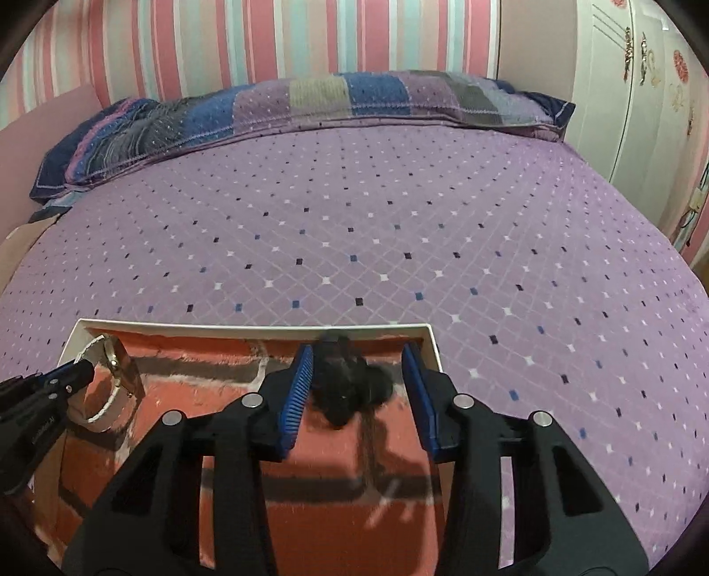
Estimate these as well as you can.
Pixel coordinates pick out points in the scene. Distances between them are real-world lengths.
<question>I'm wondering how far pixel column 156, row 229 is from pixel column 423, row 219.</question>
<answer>38.3 centimeters.</answer>
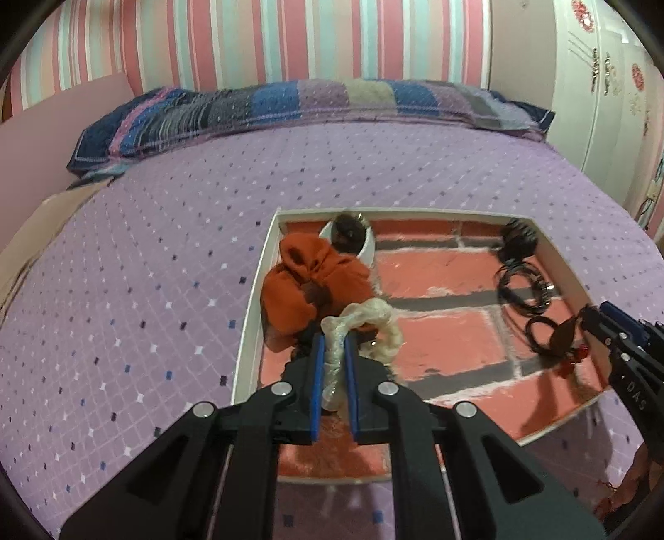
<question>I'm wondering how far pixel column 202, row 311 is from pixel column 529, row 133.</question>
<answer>130.9 centimeters.</answer>
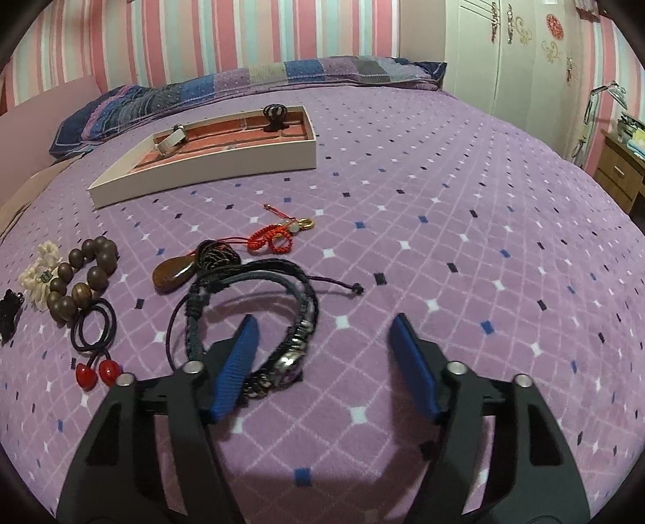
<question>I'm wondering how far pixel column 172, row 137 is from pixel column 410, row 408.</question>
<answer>48.8 centimeters.</answer>
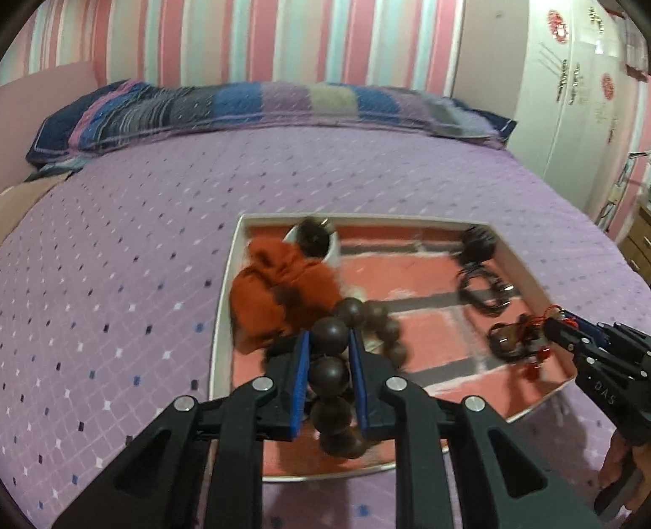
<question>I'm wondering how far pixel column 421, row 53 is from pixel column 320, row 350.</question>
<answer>174.8 centimeters.</answer>
